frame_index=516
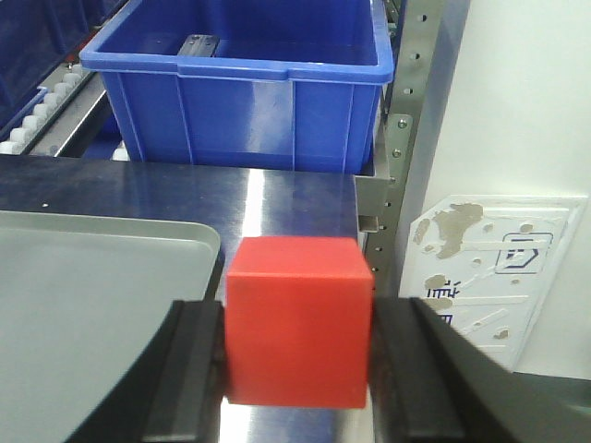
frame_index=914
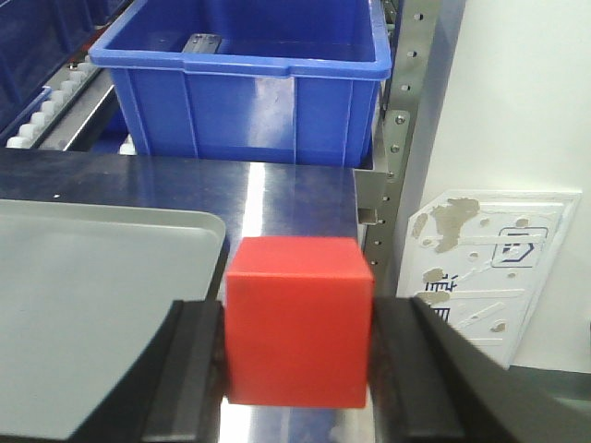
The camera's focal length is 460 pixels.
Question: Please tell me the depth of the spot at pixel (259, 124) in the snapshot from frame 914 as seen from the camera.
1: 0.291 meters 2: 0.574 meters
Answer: 2

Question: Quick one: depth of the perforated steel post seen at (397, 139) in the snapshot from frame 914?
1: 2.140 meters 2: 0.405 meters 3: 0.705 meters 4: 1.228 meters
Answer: 3

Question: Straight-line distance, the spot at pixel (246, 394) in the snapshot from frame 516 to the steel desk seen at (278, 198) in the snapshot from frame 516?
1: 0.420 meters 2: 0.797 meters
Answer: 1

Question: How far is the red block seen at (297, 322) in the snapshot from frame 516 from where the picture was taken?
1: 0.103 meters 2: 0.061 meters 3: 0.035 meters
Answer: 1

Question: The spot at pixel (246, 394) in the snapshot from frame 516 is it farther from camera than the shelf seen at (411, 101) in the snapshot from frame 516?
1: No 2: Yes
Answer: 1

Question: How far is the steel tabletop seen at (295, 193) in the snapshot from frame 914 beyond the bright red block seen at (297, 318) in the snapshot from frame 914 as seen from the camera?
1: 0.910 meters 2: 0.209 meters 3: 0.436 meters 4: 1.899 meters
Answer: 3

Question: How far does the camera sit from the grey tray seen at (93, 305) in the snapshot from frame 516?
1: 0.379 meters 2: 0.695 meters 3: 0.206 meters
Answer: 1

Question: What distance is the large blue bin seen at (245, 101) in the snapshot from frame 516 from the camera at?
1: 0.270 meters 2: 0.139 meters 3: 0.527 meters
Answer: 3

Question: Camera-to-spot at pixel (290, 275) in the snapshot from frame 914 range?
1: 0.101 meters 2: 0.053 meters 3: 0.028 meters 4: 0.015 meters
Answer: 1

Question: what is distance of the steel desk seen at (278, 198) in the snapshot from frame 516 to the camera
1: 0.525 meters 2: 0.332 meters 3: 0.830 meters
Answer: 1

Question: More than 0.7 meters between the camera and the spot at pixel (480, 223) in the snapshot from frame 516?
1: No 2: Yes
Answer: 2

